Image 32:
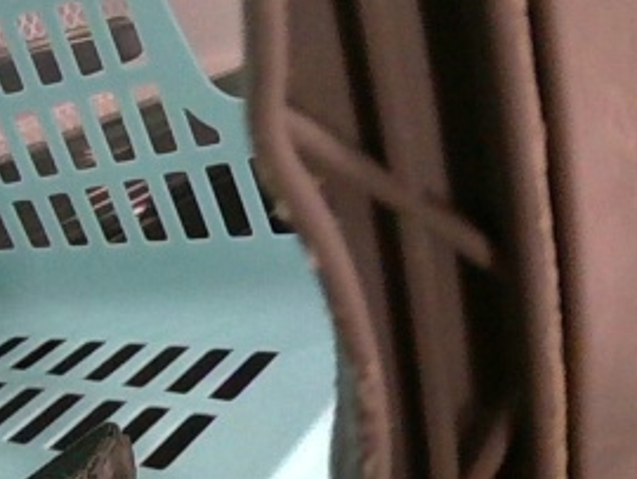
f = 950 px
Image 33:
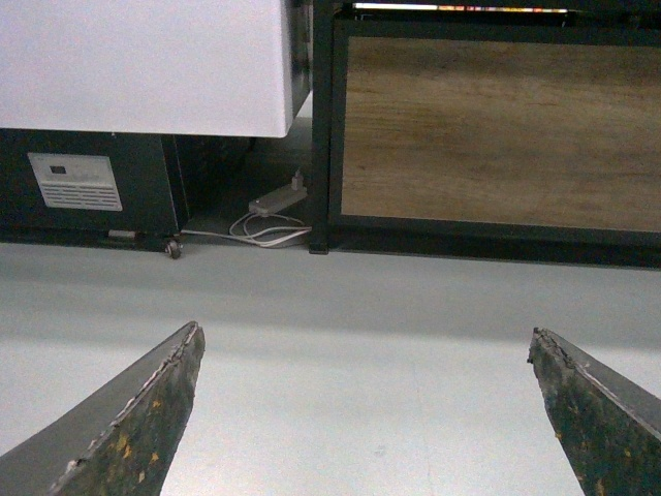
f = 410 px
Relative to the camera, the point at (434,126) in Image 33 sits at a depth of 89 cm.
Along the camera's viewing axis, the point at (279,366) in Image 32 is 26 cm out.
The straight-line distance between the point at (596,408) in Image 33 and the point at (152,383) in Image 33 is 8 cm.
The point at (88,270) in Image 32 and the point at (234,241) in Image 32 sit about 6 cm from each other.
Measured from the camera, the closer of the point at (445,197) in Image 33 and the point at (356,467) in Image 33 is the point at (356,467) in Image 33.
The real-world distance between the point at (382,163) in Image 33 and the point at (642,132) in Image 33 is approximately 55 cm.
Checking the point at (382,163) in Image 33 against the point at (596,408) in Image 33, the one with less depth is the point at (596,408) in Image 33.
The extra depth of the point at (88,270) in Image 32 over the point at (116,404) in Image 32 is 5 cm.
